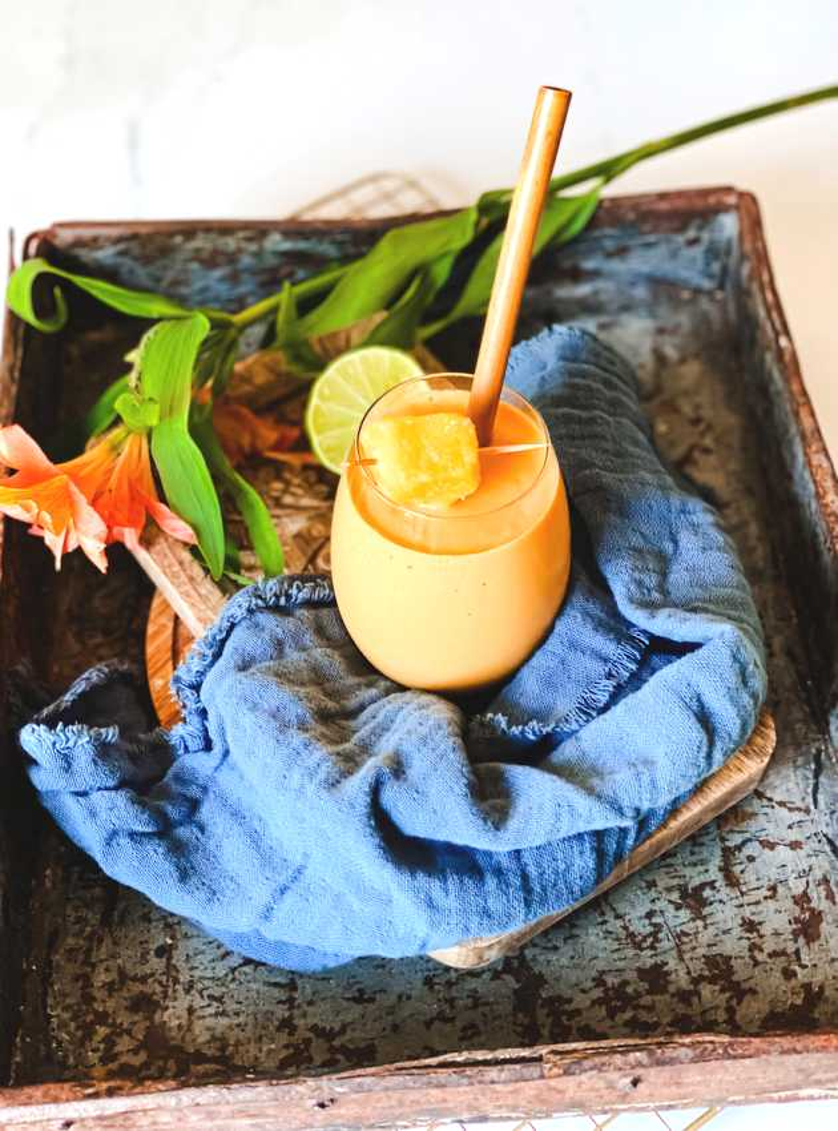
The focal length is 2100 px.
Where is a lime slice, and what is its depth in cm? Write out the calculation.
Pixel: (351, 397)
Edge pixels: (311, 450), (391, 347)
Span in pixels = √((391 − 311)² + (450 − 347)²) = 130 px
Real span ≈ 5.4 cm
Distance from the camera = focal length × real span / span in pixels = 2100 × 5.4 / 130 = 87.2 cm
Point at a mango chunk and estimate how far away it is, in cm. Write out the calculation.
Pixel: (424, 458)
Edge pixels: (363, 447), (479, 469)
Span in pixels = √((479 − 363)² + (469 − 447)²) = 118 px
Real span ≈ 4.0 cm
Distance from the camera = focal length × real span / span in pixels = 2100 × 4.0 / 118 = 71.2 cm
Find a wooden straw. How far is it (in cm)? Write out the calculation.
Pixel: (516, 257)
Edge pixels: (479, 441), (554, 87)
Span in pixels = √((554 − 479)² + (441 − 87)²) = 362 px
Real span ≈ 12.0 cm
Distance from the camera = focal length × real span / span in pixels = 2100 × 12.0 / 362 = 69.6 cm
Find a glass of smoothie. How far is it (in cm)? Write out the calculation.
Pixel: (459, 491)
Edge pixels: (422, 683), (544, 87)
Span in pixels = √((544 − 422)² + (683 − 87)²) = 608 px
Real span ≈ 21.1 cm
Distance from the camera = focal length × real span / span in pixels = 2100 × 21.1 / 608 = 72.9 cm
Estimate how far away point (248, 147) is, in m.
1.140
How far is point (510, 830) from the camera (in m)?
0.719
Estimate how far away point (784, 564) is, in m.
0.879
